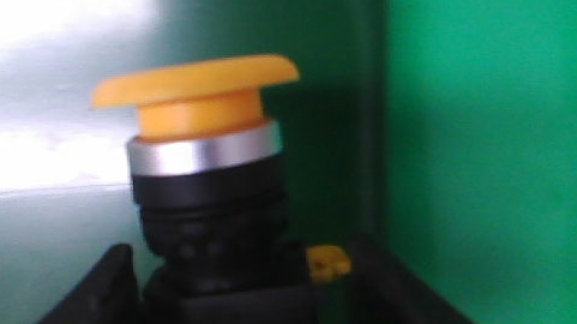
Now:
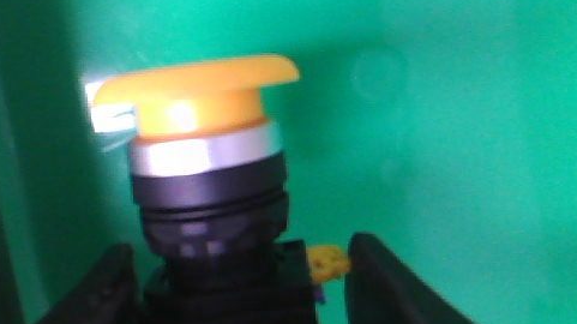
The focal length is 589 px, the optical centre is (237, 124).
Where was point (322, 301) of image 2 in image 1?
on the gripper
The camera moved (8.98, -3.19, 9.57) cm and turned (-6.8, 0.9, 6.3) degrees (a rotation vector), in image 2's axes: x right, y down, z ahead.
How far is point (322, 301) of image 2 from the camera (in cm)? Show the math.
In image 1: it moves with the camera, so can't triangulate
Estimated depth ≈ 8.9 cm
